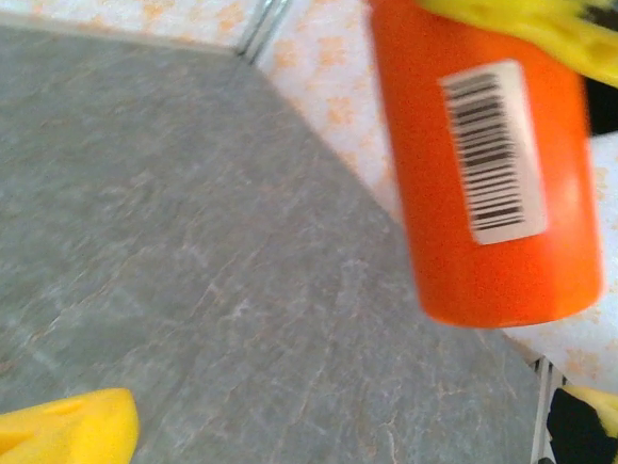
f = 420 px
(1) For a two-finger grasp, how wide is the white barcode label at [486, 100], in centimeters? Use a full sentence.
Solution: The width of the white barcode label at [486, 100] is 1.7 centimeters.
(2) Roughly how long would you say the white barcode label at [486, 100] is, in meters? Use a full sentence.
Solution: End to end, the white barcode label at [486, 100] spans about 0.039 meters.
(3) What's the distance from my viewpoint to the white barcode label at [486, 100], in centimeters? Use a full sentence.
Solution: From where the picture was taken, the white barcode label at [486, 100] is about 9.3 centimeters away.
